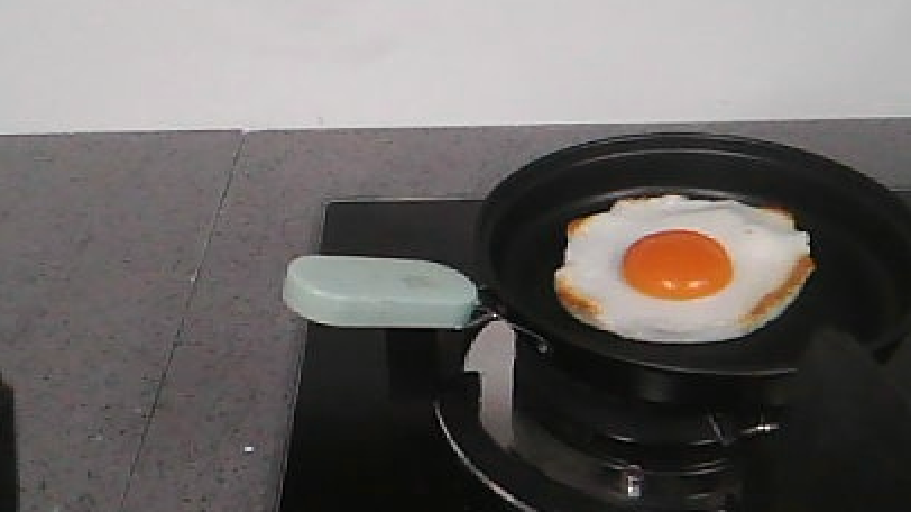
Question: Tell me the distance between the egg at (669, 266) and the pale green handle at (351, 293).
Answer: 0.137m

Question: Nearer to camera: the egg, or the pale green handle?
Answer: The pale green handle

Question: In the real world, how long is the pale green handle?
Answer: 0.063m

